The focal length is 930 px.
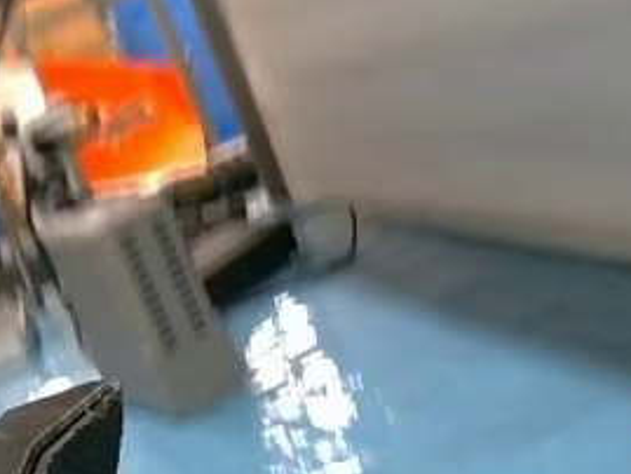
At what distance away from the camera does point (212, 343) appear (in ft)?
2.445

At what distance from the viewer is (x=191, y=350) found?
73.5 cm

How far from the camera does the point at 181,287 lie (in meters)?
0.735

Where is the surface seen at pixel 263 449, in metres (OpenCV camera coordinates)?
(-0.035, 0.145, 0.615)

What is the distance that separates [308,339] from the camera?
0.790 m

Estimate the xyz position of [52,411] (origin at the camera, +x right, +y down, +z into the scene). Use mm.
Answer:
(-25, 17, 87)

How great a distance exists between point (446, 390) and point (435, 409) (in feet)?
0.084

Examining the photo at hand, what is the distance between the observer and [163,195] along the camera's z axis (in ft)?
2.401

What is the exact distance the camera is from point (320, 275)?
3.064 feet

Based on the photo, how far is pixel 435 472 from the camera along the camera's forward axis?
50.5cm

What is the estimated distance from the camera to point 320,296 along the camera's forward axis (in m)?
0.883

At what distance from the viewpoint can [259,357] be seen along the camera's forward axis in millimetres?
795

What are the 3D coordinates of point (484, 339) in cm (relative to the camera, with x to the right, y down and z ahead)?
(12.0, 7.5, 66.1)
